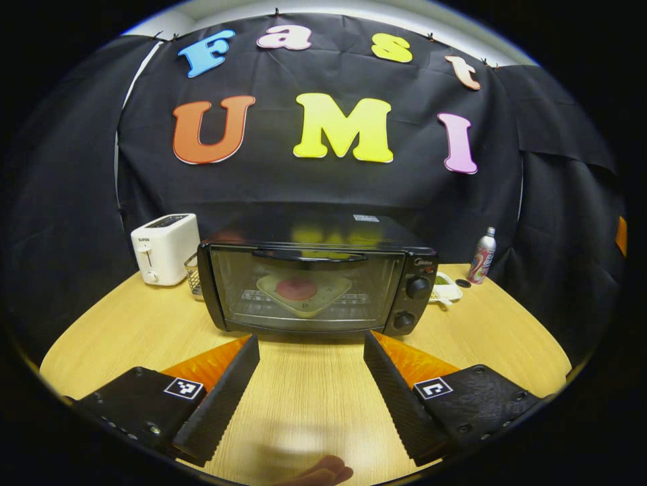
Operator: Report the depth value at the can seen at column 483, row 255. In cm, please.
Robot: 47.1 cm.
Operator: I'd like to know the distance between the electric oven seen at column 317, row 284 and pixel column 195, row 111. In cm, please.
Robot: 76.2 cm.
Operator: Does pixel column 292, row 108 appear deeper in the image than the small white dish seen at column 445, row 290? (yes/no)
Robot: Yes.
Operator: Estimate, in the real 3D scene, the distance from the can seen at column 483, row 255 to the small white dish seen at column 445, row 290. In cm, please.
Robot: 17.4 cm.
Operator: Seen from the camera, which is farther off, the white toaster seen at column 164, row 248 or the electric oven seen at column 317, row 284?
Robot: The white toaster.
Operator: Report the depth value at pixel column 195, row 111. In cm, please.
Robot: 51.4 cm.
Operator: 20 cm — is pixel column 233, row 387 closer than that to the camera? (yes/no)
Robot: Yes.
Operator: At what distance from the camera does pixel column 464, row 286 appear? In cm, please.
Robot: 48.5 cm.
